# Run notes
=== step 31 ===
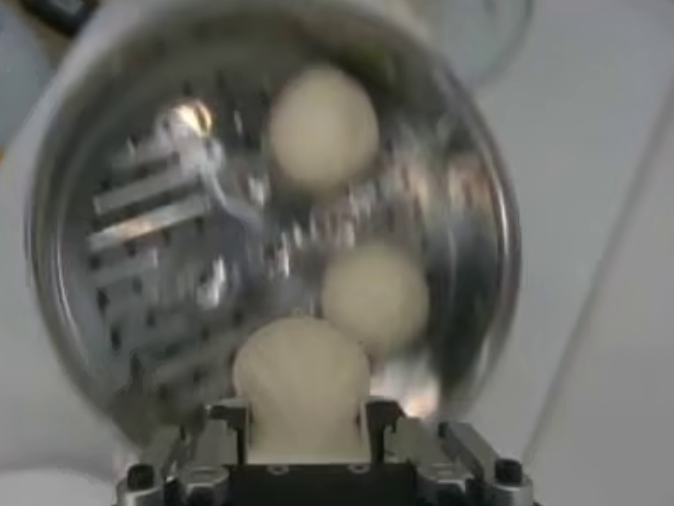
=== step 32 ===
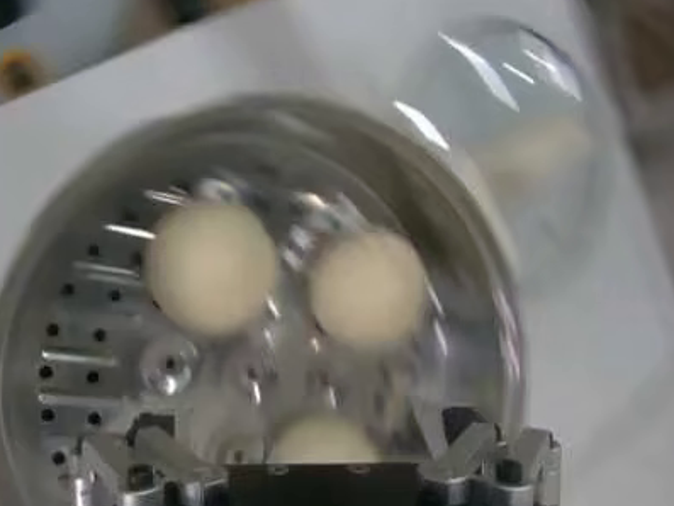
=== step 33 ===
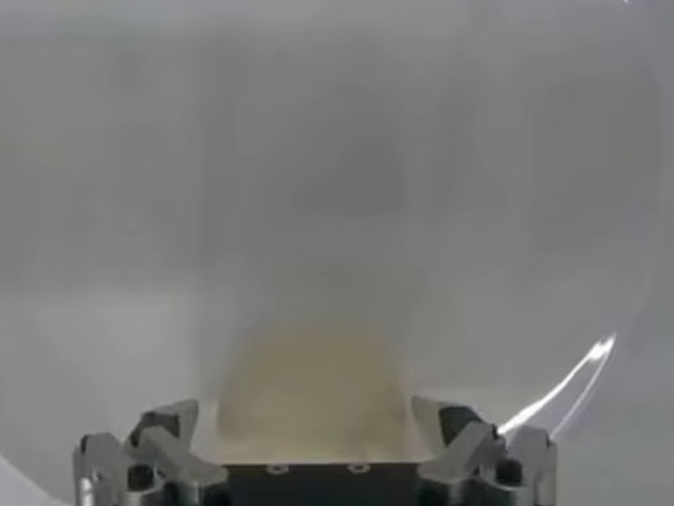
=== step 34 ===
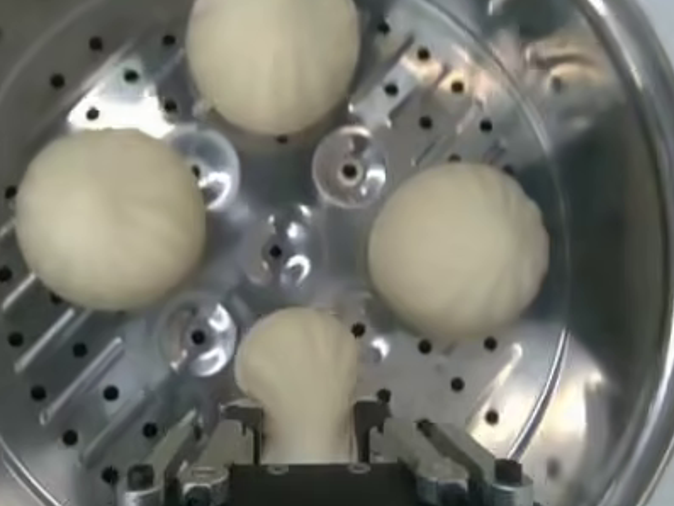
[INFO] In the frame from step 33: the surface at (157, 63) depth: 21.9 centimeters
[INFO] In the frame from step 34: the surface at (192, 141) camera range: 24.8 centimeters
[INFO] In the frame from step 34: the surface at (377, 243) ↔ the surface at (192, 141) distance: 9.6 centimeters
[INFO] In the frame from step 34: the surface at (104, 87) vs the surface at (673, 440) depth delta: 4.9 centimeters
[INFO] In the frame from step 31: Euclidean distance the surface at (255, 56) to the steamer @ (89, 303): 19.6 centimeters
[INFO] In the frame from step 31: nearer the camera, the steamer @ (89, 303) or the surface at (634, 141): The steamer @ (89, 303)
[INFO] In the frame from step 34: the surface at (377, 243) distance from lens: 22.0 centimeters
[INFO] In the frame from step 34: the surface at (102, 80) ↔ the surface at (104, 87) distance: 0.3 centimeters
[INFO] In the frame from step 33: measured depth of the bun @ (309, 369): 23.6 centimeters
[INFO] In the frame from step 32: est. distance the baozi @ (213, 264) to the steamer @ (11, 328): 10.6 centimeters
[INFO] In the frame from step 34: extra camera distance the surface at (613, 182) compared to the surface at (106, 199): 5.4 centimeters
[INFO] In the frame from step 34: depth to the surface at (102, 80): 24.6 centimeters
